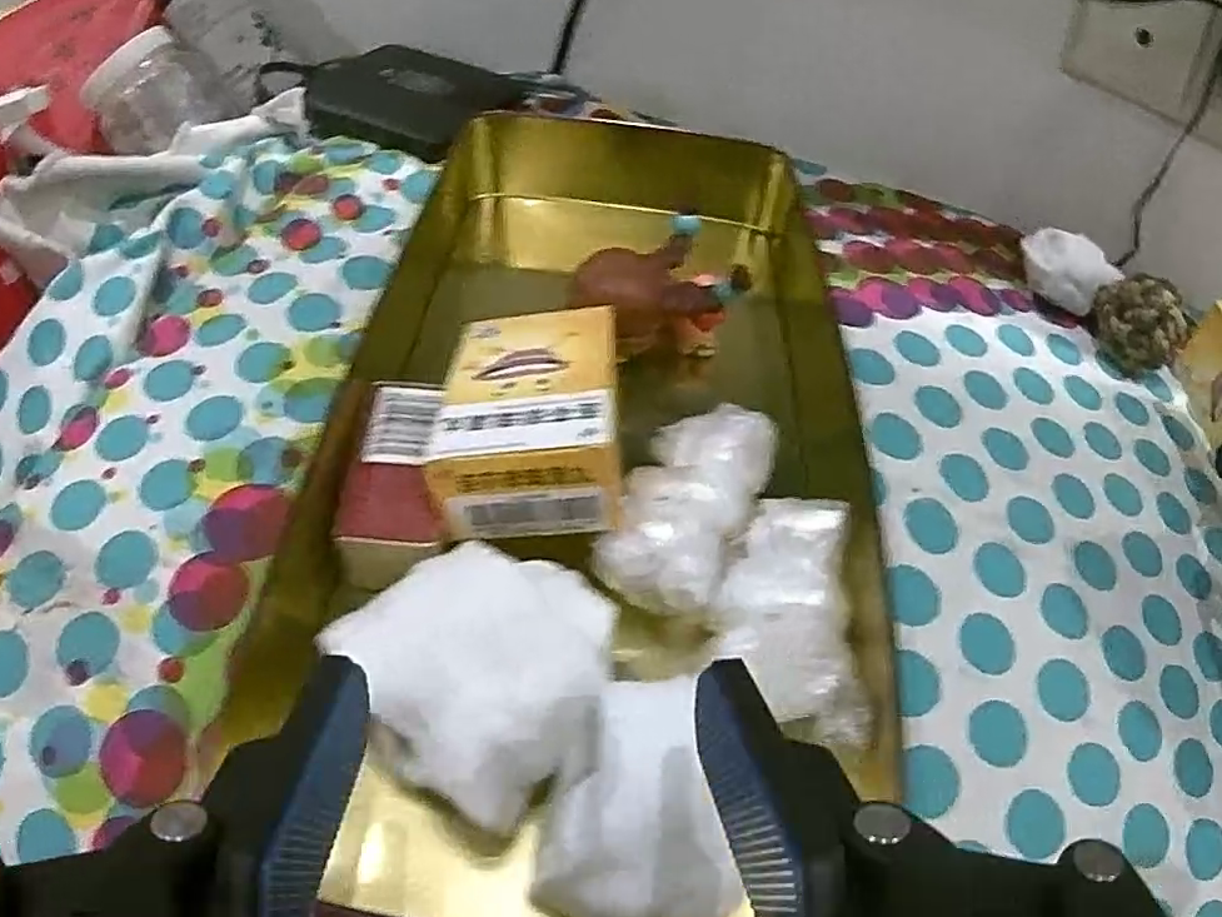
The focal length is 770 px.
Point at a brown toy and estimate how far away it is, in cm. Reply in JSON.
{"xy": [649, 304], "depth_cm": 27.4}
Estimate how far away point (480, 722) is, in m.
0.17
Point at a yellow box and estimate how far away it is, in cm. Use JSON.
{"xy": [524, 452], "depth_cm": 20.1}
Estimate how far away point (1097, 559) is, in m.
0.25
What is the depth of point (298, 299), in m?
0.33
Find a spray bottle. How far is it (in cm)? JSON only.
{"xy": [212, 16], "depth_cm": 41.7}
